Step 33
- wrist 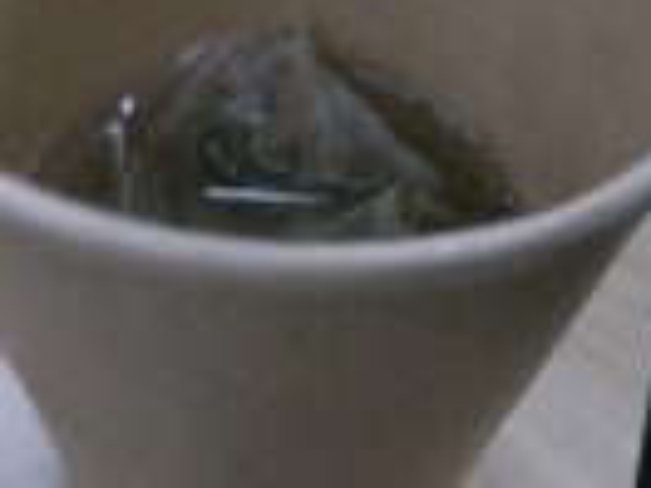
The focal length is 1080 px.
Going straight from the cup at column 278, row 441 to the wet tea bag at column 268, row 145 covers 5.0cm.
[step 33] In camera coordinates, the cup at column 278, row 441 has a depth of 8.2cm.
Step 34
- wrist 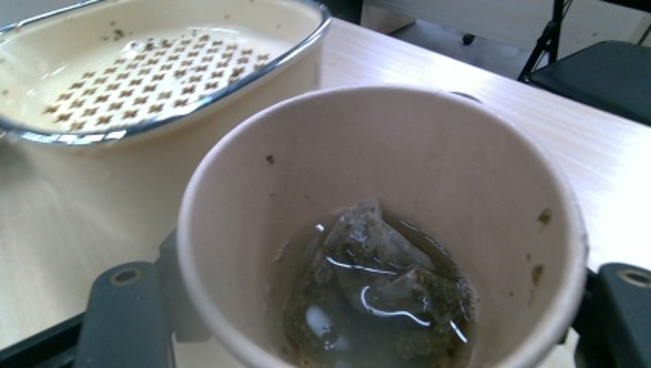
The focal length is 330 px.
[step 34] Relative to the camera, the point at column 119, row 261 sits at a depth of 21.6cm.
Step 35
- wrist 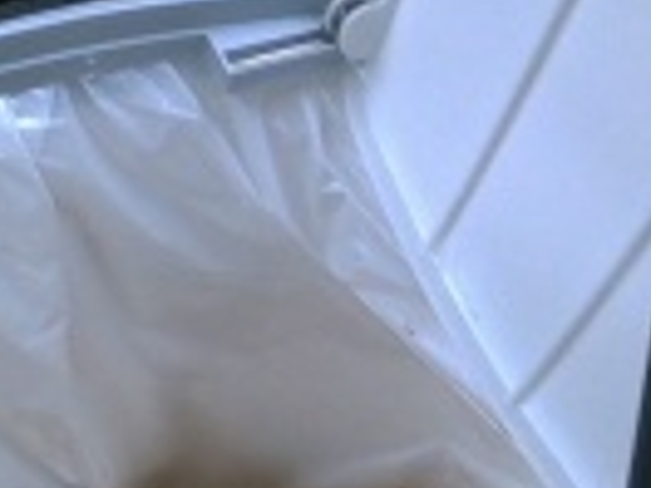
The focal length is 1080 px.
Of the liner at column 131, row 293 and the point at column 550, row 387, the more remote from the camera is the liner at column 131, row 293.
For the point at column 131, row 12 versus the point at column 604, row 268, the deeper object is the point at column 131, row 12.
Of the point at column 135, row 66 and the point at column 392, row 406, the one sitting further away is the point at column 392, row 406.
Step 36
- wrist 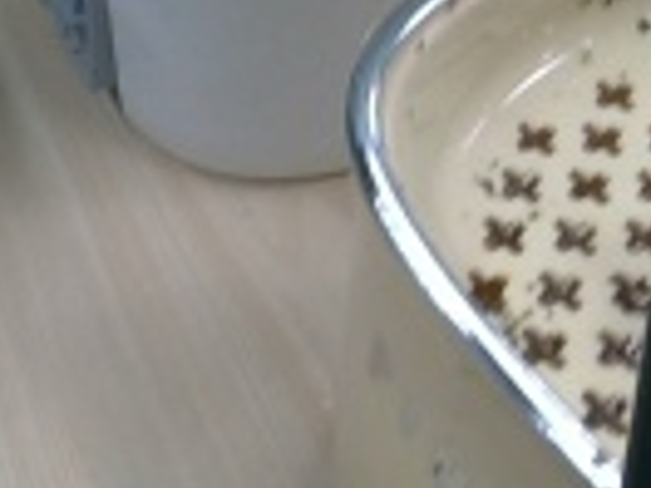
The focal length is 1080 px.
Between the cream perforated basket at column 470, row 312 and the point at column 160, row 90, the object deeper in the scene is the point at column 160, row 90.
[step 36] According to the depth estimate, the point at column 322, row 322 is 28.8cm from the camera.
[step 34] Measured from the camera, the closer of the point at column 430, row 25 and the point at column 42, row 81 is the point at column 42, row 81.
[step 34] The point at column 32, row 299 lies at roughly 20.0cm from the camera.
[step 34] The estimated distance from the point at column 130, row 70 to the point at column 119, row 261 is 12.1cm.
